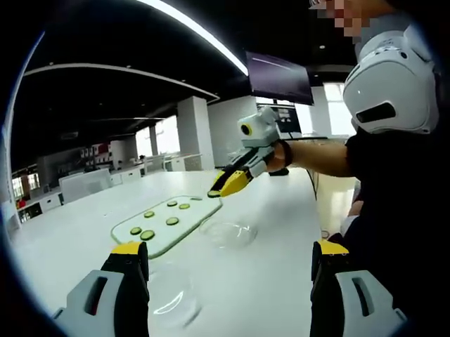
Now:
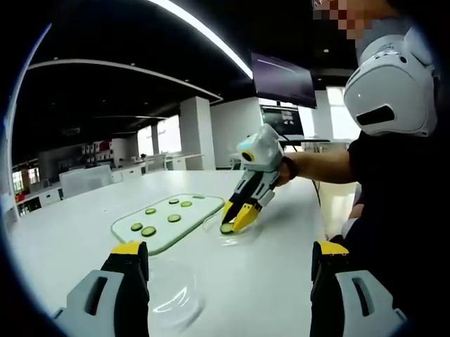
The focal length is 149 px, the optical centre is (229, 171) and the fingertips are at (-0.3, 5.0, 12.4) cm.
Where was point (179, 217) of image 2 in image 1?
[177, 220]
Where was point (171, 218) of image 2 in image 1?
[170, 221]
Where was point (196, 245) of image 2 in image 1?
[194, 248]
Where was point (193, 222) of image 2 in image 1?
[191, 224]
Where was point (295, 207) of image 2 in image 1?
[293, 205]
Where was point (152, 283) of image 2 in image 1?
[151, 284]
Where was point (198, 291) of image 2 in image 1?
[196, 293]
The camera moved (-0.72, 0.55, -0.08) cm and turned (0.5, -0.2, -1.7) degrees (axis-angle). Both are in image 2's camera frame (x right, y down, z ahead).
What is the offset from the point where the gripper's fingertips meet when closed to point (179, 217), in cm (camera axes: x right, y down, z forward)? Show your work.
Same point in image 1: (177, 220)
Lens distortion: small
With the camera's turn undone = (177, 220) rotated by (-0.5, 0.2, 1.7) degrees = (176, 220)
Parallax in x = 176 - 179 = -3 px, too small to triangulate
Estimated depth ~ 31.5 cm
Right of the camera ~ -11.5 cm
Down from the camera ~ 10.5 cm
From the fingertips = (right, down, depth) - fingertips = (-11.5, 10.5, 31.5) - (-0.3, 5.0, 12.4) = (-11.2, 5.5, 19.1) cm
Would the fingertips close on that exact spot? no
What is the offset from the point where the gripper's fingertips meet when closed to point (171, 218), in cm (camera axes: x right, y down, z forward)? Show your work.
Same point in image 1: (170, 221)
Lens distortion: small
With the camera's turn undone = (170, 221) rotated by (-0.5, 0.2, 1.7) degrees = (169, 221)
Parallax in y = 221 - 218 = 3 px, too small to triangulate
Estimated depth ~ 30.9 cm
Right of the camera ~ -13.2 cm
Down from the camera ~ 10.8 cm
From the fingertips = (right, down, depth) - fingertips = (-13.2, 10.8, 30.9) - (-0.3, 5.0, 12.4) = (-12.9, 5.8, 18.5) cm
Would the fingertips close on that exact spot? no
